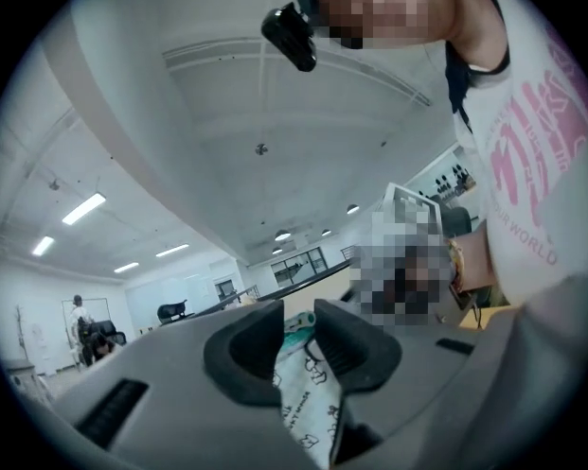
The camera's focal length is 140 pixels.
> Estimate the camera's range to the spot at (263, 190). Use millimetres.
around 3786 millimetres
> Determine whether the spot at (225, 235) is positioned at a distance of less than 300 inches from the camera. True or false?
true
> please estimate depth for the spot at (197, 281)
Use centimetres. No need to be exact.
around 426 centimetres
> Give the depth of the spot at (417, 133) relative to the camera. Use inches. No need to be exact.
around 111 inches
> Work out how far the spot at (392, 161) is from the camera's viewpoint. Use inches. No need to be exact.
around 153 inches
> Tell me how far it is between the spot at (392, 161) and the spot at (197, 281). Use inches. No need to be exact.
around 307 inches
